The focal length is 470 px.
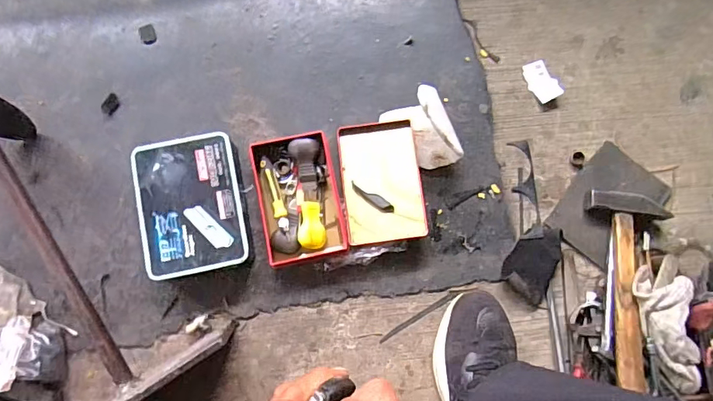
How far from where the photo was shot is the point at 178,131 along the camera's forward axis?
605 mm

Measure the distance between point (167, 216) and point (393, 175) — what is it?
27.1cm

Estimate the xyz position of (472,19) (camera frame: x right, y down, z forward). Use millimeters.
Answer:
(159, -248, 644)

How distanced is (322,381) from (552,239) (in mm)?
415

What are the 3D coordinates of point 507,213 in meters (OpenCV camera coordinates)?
(0.197, 0.017, 0.615)

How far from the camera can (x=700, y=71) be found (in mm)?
626

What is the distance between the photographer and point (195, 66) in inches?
24.17

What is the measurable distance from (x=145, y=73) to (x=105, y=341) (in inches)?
12.82

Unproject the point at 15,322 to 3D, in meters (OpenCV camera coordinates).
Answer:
(-0.374, 0.134, 0.534)

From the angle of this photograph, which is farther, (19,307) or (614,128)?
(614,128)

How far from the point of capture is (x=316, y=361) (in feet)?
1.918

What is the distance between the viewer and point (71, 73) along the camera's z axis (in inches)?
23.73

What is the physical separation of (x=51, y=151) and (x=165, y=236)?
0.190 meters

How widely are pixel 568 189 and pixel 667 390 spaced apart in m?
0.259

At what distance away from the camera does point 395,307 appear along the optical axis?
597 mm

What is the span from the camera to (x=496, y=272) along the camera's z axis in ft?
1.978

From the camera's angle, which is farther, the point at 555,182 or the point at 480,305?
the point at 555,182

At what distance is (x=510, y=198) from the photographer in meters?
0.620

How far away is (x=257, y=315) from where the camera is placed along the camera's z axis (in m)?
0.584

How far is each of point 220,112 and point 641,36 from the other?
22.63 inches
